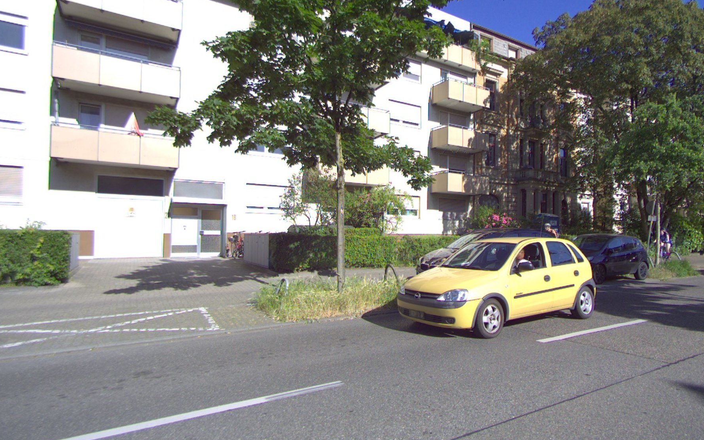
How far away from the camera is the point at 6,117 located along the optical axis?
14.7 metres

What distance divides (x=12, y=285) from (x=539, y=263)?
36.2ft

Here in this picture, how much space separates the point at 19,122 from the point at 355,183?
1447cm

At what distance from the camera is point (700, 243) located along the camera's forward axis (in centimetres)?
2652

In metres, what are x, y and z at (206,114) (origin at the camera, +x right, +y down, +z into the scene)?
(-2.23, -1.56, 6.04)

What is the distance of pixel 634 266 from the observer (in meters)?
13.0

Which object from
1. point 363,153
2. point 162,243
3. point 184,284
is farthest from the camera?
point 162,243

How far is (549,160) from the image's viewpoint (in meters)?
30.3

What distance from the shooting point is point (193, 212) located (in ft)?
57.7

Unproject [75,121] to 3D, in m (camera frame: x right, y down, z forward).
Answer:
(-10.93, -3.76, 15.65)

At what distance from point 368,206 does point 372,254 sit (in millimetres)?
4926

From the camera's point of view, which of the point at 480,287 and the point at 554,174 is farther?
the point at 554,174

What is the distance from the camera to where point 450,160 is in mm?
25525

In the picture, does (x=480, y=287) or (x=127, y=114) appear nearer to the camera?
(x=480, y=287)

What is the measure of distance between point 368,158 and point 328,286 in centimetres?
284

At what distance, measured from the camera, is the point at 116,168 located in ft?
52.9

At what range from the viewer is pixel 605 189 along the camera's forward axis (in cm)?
2702

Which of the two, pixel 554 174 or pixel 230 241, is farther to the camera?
pixel 554 174

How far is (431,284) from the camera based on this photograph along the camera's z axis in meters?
5.99

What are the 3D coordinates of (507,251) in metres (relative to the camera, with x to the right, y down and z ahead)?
(3.01, 0.58, 7.48)

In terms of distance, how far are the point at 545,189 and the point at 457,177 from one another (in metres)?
9.28

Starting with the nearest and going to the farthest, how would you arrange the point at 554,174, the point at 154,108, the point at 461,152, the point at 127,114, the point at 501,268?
1. the point at 154,108
2. the point at 501,268
3. the point at 127,114
4. the point at 461,152
5. the point at 554,174

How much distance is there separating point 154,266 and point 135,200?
5.18 m
